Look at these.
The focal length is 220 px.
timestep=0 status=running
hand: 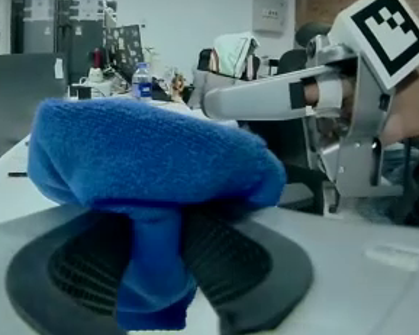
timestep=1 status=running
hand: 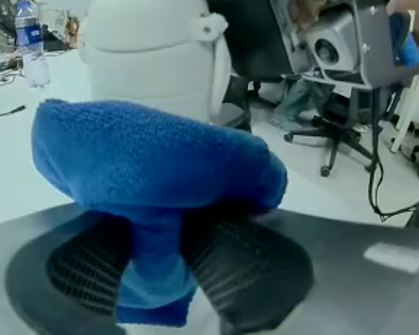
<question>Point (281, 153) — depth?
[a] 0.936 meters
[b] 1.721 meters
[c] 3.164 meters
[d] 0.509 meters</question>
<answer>[b]</answer>
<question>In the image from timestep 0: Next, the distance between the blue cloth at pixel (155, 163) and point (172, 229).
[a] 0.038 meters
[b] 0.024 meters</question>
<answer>[a]</answer>
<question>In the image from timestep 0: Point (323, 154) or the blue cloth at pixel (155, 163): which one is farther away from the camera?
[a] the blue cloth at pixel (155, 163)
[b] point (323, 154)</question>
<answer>[b]</answer>
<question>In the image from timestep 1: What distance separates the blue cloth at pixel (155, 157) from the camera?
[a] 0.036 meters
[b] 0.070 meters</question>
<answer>[b]</answer>
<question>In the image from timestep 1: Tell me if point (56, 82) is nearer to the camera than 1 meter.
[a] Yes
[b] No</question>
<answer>[a]</answer>
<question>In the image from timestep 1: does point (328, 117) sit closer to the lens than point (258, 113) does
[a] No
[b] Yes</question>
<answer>[b]</answer>
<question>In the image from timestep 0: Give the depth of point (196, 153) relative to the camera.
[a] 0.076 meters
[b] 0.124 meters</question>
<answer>[a]</answer>
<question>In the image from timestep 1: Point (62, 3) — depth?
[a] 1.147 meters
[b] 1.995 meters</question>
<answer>[b]</answer>
